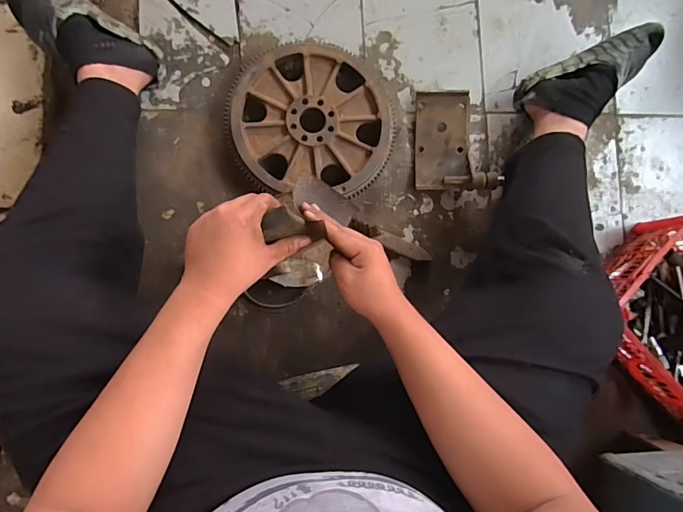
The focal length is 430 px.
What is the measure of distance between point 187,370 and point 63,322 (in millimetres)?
154

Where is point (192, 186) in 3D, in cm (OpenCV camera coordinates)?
(-28.5, -13.3, 80.3)

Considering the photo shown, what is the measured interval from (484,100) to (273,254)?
0.629 meters

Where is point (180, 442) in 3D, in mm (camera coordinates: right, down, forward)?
(-167, 192, 434)

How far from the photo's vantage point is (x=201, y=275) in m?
0.452

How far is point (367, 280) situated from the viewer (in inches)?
19.56

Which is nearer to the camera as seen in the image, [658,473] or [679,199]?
[658,473]

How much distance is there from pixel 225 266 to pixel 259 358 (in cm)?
38.7

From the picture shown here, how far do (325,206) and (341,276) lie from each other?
11.1 cm

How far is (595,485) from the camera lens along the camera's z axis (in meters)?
0.661

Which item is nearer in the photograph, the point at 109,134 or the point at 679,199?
the point at 109,134

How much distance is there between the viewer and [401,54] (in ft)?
2.863

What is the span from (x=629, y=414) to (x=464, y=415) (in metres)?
0.615

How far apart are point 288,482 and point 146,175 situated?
621 mm

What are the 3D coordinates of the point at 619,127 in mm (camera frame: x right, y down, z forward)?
(577, -269, 926)

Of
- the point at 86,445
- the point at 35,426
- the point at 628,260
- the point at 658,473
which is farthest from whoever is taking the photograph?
the point at 628,260

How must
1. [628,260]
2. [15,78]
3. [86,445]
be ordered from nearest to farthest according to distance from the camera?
1. [86,445]
2. [15,78]
3. [628,260]

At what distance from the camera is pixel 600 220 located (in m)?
0.915

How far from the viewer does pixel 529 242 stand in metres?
0.684

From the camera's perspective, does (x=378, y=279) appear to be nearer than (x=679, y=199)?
Yes

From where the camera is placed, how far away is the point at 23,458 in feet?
1.382

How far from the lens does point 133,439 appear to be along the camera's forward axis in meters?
0.393

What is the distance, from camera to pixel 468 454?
443 millimetres
